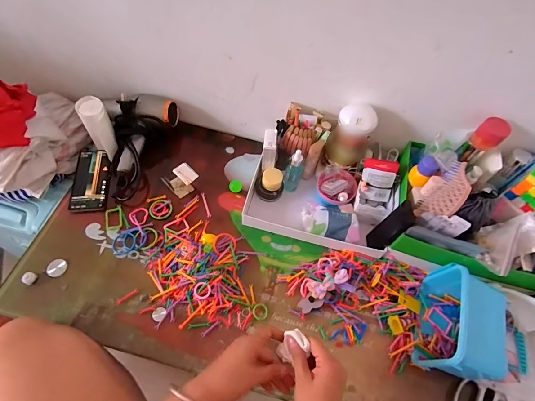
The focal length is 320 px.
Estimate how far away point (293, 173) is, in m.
0.69
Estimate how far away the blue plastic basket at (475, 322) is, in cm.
56.4
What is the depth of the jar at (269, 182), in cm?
72.1
